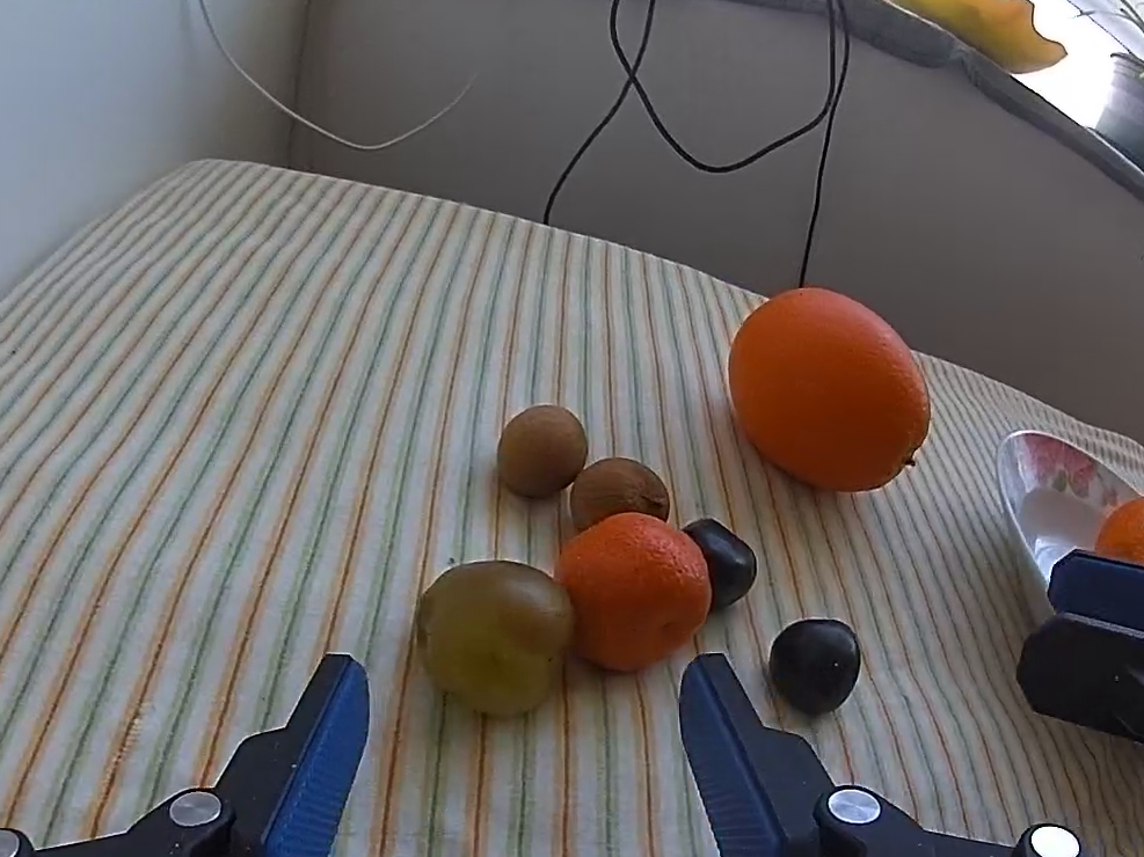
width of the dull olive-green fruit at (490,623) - 3.1 centimeters
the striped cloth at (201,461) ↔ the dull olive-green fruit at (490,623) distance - 9.7 centimeters
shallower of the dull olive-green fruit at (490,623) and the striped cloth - The dull olive-green fruit
